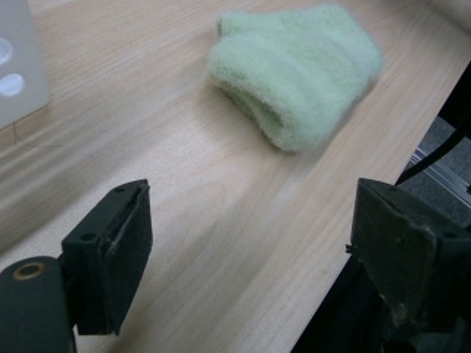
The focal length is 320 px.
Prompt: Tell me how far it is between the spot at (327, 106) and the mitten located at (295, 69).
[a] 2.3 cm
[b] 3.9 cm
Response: [a]

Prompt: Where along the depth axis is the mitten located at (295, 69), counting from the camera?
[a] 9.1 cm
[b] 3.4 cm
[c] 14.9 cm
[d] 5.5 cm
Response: [c]

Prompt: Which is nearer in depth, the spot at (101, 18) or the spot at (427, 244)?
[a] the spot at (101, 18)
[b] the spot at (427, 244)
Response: [b]

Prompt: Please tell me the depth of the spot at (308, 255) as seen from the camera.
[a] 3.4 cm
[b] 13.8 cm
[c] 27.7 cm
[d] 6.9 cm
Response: [b]

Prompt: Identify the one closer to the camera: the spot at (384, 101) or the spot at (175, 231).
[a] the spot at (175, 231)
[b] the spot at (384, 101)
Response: [a]

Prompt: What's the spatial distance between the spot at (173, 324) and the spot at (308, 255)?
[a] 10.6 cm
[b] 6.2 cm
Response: [b]

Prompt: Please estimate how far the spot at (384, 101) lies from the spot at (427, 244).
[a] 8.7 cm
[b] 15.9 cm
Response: [b]

